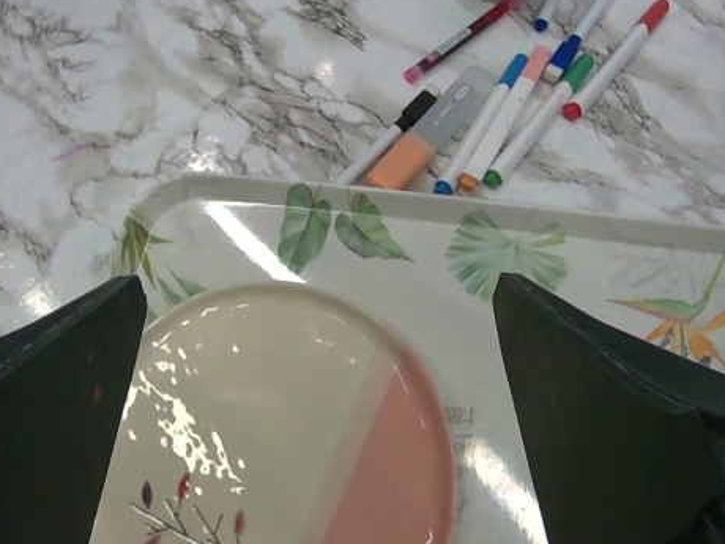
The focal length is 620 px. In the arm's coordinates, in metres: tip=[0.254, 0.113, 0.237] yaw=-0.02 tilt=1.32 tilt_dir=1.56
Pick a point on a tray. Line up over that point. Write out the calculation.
Tray: at (721, 295)
Spot straight below the gripper: (353, 409)
Gap right in the picture ≈ 0.216 m
Gap up in the picture ≈ 0.060 m
Picture right, in the arm's axes = (cos(yaw), sin(yaw)) = (cos(-0.02), sin(-0.02)) = (1.000, -0.020)
Picture up, in the arm's axes = (-sin(yaw), cos(yaw)) = (0.020, 1.000)
Move = gap right * picture right + gap up * picture up = 0.216 * (1.000, -0.020) + 0.060 * (0.020, 1.000) = (0.217, 0.056) m
Target = tip + move = (0.254, 0.113) + (0.217, 0.056) = (0.471, 0.169) m
Distance to move = sqrt(0.217^2 + 0.056^2) = 0.224 m
Lined up before the move (within 0.02 m)? 0.224 >= 0.02, so no
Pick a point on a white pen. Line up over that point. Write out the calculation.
White pen: at (566, 51)
Spot straight below the gripper: (353, 409)
Gap right in the picture ≈ 0.153 m
Gap up in the picture ≈ 0.237 m
Picture right, in the arm's axes = (cos(yaw), sin(yaw)) = (cos(-0.02), sin(-0.02)) = (1.000, -0.020)
Picture up, in the arm's axes = (-sin(yaw), cos(yaw)) = (0.020, 1.000)
Move = gap right * picture right + gap up * picture up = 0.153 * (1.000, -0.020) + 0.237 * (0.020, 1.000) = (0.158, 0.234) m
Target = tip + move = (0.254, 0.113) + (0.158, 0.234) = (0.412, 0.347) m
Distance to move = sqrt(0.158^2 + 0.234^2) = 0.282 m
Lined up before the move (within 0.02 m)? 0.282 >= 0.02, so no
